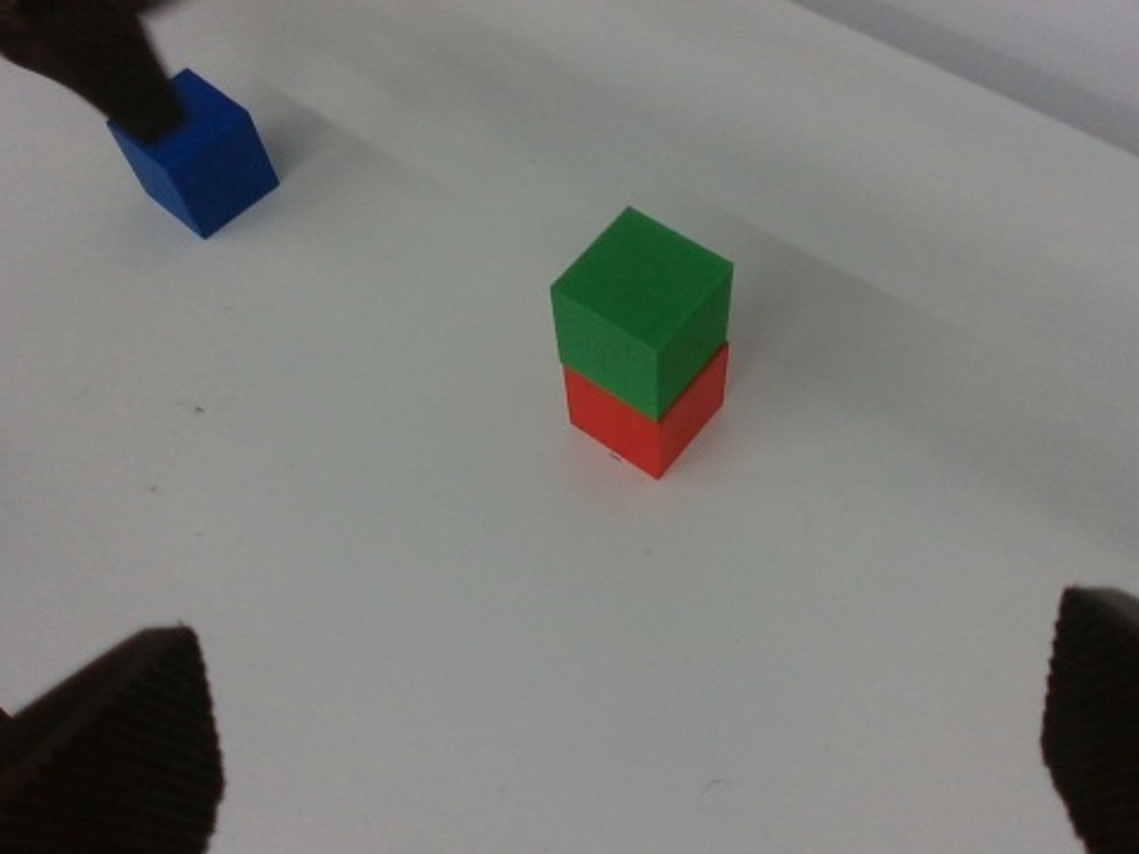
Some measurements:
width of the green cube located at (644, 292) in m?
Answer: 0.068 metres
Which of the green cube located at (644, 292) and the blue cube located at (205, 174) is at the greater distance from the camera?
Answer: the blue cube
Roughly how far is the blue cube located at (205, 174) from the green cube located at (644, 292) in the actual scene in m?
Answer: 0.245 metres
